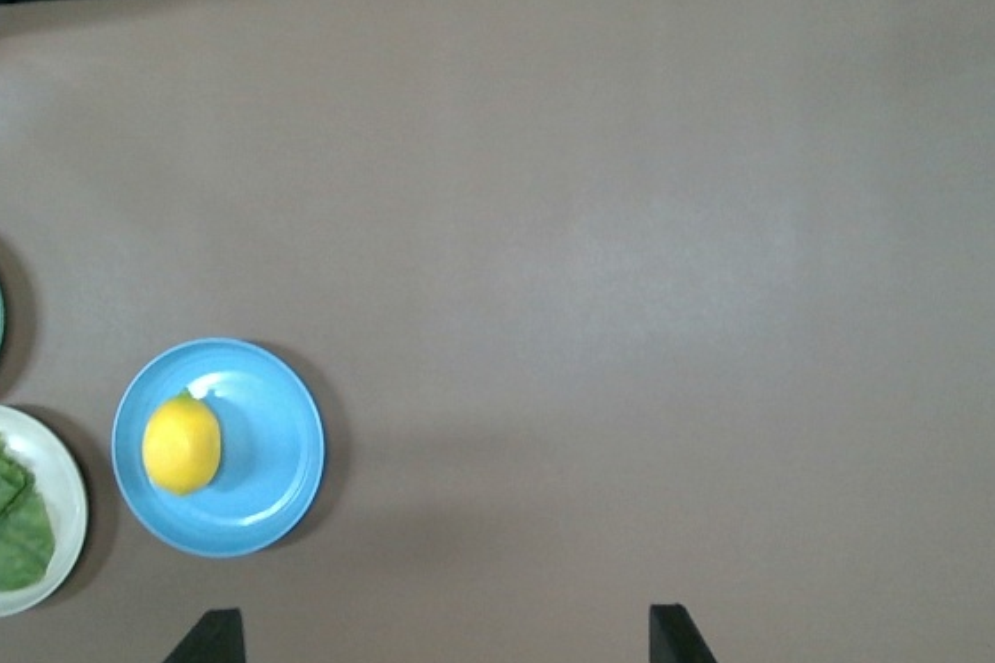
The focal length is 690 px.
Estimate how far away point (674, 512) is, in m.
0.62
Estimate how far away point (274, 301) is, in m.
0.64
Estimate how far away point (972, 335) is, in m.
0.59
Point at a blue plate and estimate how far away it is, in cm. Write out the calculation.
Position in the image: (263, 487)
Endpoints: (218, 338), (218, 555)
Size in pixels = 555 - 338 = 217 px
Physical size ≈ 19.8 cm
Distance from the camera = focal length · physical size / size in pixels = 690 · 19.8 / 217 = 63.0 cm
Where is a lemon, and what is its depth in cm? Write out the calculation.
Position in the image: (183, 434)
Endpoints: (182, 393), (182, 495)
Size in pixels = 495 - 393 = 102 px
Physical size ≈ 8.8 cm
Distance from the camera = focal length · physical size / size in pixels = 690 · 8.8 / 102 = 59.5 cm
